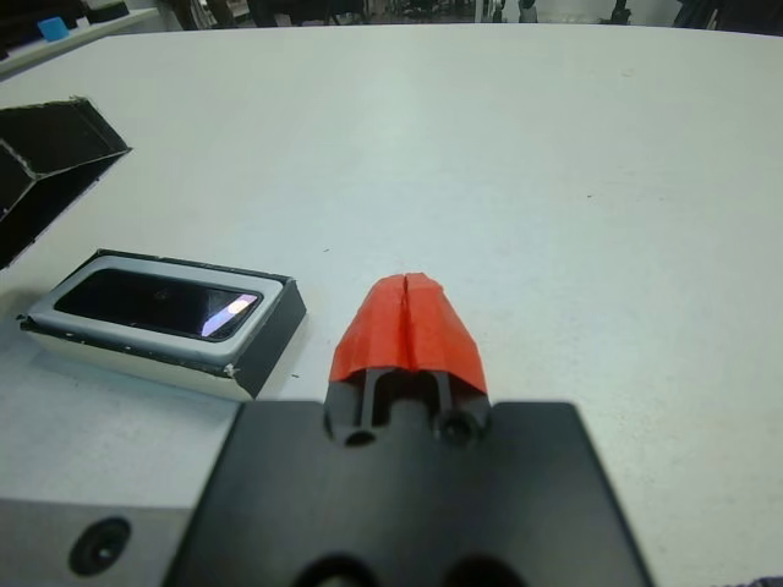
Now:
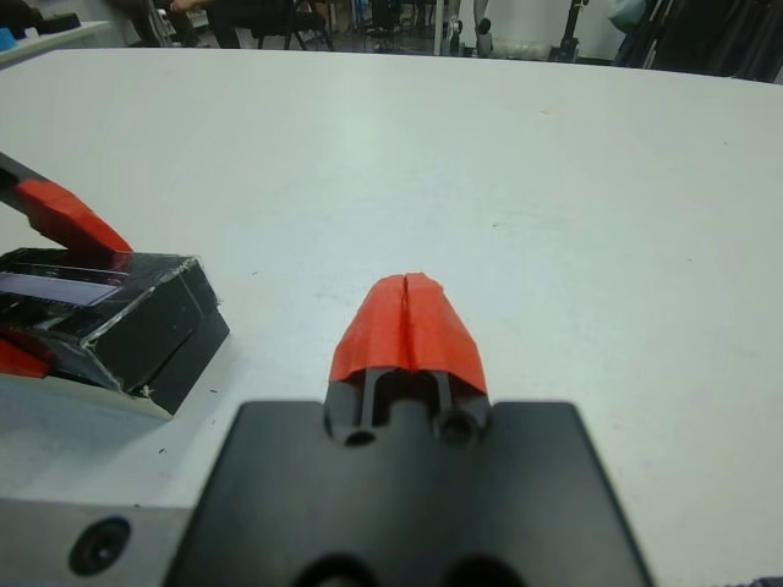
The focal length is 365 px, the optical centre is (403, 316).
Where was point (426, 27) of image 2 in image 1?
[465, 5]
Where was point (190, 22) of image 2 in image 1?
[230, 11]
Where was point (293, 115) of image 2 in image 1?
[348, 89]
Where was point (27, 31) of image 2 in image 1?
[79, 21]
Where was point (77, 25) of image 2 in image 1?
[126, 13]
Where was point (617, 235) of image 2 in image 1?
[732, 208]
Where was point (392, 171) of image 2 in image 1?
[460, 143]
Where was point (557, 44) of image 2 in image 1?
[607, 16]
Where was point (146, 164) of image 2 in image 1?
[204, 142]
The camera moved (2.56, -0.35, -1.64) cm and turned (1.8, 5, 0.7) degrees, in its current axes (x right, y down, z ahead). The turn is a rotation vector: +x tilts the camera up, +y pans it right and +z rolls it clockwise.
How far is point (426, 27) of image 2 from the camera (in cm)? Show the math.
Match in image 1: (465, 5)
Lens distortion: small
Without the rotation = (465, 5) rotated by (-1.8, -5, -0.7) degrees = (428, 27)
Parallax in x = 428 - 426 = 2 px, too small to triangulate
Estimated depth ≈ 339.3 cm
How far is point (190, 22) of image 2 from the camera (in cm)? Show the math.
Match in image 1: (230, 11)
Lens distortion: small
Without the rotation = (230, 11) rotated by (-1.8, -5, -0.7) degrees = (191, 19)
Parallax in y = 19 - 22 = -3 px, too small to triangulate
Estimated depth ≈ 293.6 cm
